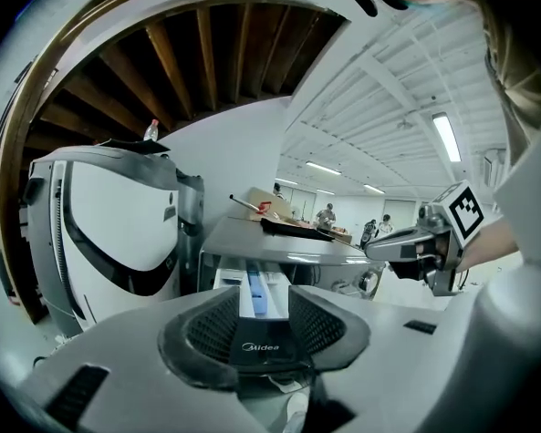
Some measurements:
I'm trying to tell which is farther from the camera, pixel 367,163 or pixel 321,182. pixel 321,182
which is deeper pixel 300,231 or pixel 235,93 pixel 235,93
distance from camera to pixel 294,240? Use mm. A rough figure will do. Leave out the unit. 497
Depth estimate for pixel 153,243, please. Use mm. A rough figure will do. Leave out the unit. 392
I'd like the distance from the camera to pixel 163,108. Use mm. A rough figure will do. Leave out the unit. 915
